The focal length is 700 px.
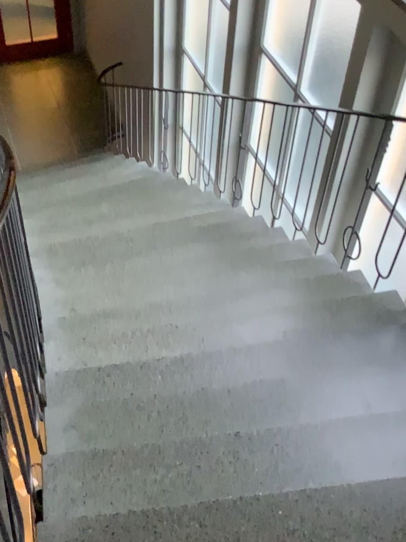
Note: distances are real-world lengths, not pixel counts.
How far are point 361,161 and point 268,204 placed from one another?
0.96 metres

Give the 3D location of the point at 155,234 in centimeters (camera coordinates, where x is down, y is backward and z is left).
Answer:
(-25, -477, 32)

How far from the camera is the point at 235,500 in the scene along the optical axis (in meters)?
1.79

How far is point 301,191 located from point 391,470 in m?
2.75

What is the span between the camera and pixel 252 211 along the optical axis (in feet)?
16.6

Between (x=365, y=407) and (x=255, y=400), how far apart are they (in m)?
0.36

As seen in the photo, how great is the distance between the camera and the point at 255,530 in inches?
67.2

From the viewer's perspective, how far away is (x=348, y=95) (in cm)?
397

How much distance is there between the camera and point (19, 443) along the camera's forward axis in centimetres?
165

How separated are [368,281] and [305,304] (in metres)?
0.53

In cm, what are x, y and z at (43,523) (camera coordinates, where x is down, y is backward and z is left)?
(63, -171, 40)

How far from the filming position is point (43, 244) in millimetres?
4655

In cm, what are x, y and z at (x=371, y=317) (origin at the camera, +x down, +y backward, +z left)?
(20, -308, -73)

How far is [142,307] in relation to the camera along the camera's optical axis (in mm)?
3363

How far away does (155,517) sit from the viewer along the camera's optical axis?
1.73 metres

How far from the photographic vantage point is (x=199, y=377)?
259cm

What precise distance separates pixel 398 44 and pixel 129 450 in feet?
8.45

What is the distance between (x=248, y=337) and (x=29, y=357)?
3.81 ft
